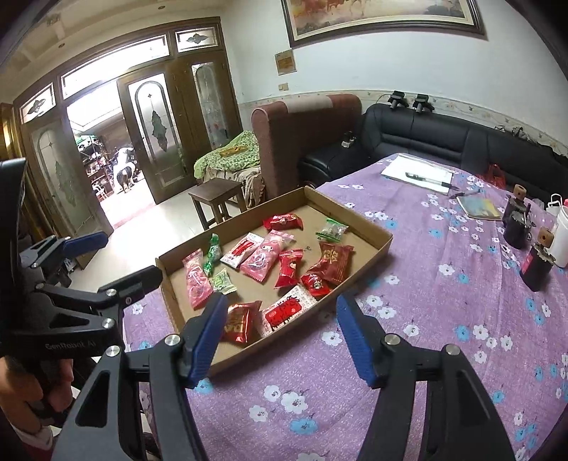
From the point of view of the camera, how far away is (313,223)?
37.9 centimetres

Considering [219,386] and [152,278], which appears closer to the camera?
[152,278]

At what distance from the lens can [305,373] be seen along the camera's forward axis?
19.2 cm

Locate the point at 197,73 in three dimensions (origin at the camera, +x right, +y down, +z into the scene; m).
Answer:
(-1.205, -2.328, 2.251)

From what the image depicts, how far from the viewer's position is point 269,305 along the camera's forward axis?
10.27 inches

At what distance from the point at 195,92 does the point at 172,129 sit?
2.044ft

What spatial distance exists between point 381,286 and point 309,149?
136.3 centimetres

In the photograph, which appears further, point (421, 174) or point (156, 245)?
point (156, 245)

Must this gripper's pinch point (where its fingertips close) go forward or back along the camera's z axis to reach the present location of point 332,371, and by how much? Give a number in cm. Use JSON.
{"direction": "forward", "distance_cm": 6.0}

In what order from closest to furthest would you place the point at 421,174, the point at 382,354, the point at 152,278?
the point at 382,354 < the point at 152,278 < the point at 421,174

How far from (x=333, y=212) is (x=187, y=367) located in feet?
1.13

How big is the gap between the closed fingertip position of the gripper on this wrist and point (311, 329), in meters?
0.13

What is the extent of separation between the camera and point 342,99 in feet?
4.69

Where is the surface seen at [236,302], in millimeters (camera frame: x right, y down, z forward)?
(-59, 82, 270)

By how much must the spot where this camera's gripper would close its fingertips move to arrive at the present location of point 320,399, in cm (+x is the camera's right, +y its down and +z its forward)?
(3.6, 11.9, 3.7)

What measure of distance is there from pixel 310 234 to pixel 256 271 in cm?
11.5

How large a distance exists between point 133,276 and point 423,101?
1.73 metres

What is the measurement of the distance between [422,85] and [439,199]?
140.5 cm

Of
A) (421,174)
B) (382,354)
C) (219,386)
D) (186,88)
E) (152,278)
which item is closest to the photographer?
(382,354)

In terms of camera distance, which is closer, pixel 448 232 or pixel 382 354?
pixel 382 354

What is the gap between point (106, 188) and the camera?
3.38 m

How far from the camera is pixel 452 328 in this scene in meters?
0.19

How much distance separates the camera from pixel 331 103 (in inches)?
53.61

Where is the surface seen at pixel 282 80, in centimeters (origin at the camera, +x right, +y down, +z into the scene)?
(0.1, -185.0, 206.5)

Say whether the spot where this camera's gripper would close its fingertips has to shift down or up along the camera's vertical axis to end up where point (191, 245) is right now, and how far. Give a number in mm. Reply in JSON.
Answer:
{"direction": "up", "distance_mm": 25}

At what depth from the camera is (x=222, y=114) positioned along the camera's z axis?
9.208 feet

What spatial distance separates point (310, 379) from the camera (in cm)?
18.6
